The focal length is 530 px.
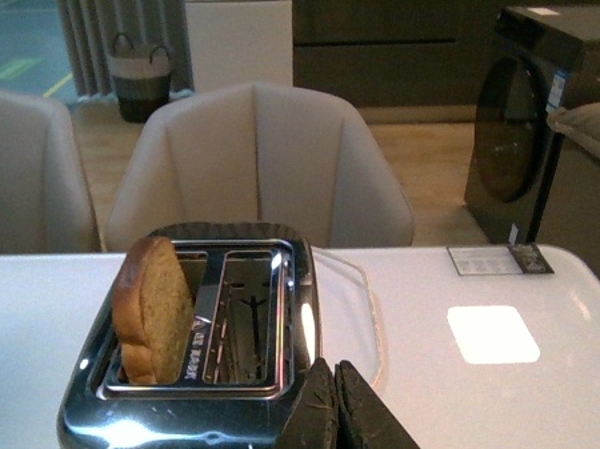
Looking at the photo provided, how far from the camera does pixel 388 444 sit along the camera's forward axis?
7.4 cm

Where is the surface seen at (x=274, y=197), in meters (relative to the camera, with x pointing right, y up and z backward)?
(-0.046, 0.046, -0.941)

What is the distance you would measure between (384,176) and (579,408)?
18.13 inches

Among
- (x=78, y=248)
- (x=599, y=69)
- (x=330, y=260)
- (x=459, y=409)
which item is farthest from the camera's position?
(x=599, y=69)

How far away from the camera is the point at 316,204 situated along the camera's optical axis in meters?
0.926

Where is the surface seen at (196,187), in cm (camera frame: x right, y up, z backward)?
(-17.6, 6.3, -90.5)

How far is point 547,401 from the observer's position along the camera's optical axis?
54.0cm

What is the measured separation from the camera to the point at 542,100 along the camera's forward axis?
1755 mm

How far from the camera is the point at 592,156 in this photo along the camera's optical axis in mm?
1497

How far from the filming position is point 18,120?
920 mm

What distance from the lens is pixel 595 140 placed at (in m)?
1.457

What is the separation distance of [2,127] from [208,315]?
0.776 m

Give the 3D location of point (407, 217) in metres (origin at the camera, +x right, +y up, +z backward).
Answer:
(0.171, 0.010, -0.856)

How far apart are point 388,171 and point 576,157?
95.8cm

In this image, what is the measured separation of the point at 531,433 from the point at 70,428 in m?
0.429

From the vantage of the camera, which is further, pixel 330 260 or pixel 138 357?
pixel 330 260

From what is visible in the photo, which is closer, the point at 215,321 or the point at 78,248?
the point at 215,321

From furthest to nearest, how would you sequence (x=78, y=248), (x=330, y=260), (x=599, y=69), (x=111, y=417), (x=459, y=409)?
(x=599, y=69) > (x=78, y=248) > (x=330, y=260) > (x=459, y=409) > (x=111, y=417)

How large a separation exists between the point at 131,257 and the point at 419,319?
0.409m

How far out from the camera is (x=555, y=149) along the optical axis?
1687mm

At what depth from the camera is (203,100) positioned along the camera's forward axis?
2.990 feet

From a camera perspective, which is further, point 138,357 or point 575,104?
point 575,104

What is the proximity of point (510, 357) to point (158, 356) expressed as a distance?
0.426 m
